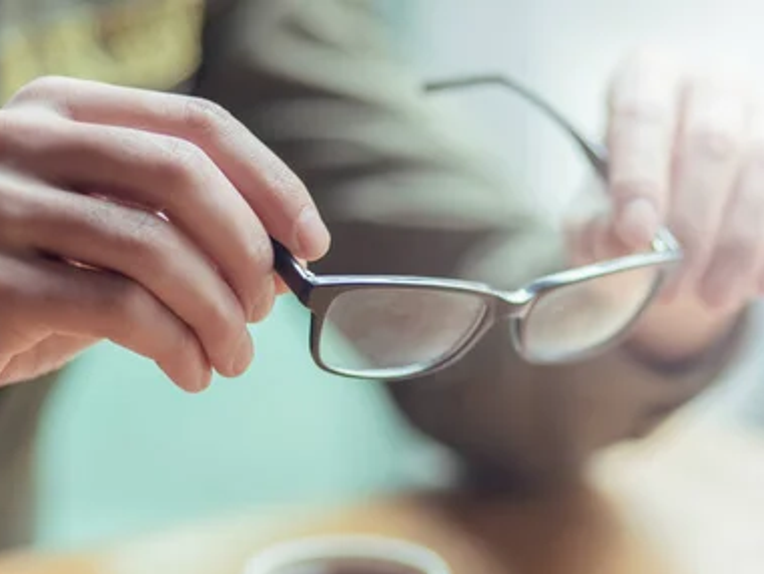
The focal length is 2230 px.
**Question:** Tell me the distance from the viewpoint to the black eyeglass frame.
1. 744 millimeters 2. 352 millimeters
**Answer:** 1

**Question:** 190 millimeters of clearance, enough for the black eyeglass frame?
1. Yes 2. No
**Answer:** 1

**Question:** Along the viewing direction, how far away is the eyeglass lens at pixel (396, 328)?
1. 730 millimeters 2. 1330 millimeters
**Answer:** 1

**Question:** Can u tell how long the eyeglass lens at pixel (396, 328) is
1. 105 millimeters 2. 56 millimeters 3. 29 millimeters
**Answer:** 2

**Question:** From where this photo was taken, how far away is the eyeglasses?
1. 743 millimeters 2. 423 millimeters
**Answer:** 1

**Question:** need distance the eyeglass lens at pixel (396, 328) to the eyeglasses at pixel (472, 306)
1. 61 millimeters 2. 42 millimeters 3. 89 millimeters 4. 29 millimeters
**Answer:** 4

